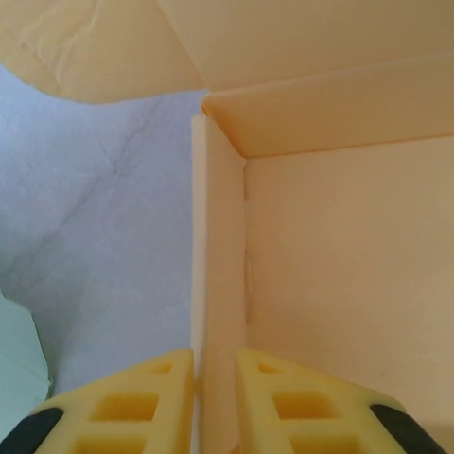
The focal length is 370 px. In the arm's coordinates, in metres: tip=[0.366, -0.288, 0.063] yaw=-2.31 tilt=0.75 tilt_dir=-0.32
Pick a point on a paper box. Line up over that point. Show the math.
Paper box: pixel (356, 139)
Spot straight below the gripper: (218, 367)
Gap right in the image ≈ 0.039 m
Gap up in the image ≈ 0.070 m
Image right, in the arm's axes = (cos(yaw), sin(yaw)) = (cos(-2.31), sin(-2.31)) = (-0.674, -0.739)
Image up, in the arm's axes = (-sin(yaw), cos(yaw)) = (0.739, -0.674)
Move = gap right × image right + gap up × image up = 0.039 × (-0.674, -0.739) + 0.070 × (0.739, -0.674) = (0.025, -0.076) m
New position = tip + move = (0.366, -0.288) + (0.025, -0.076) = (0.391, -0.364) m
Length of the move = √(0.025² + (-0.076)²) = 0.080 m
Lined up to begin with (within 0.02 m)? 0.080 ≥ 0.02, so no
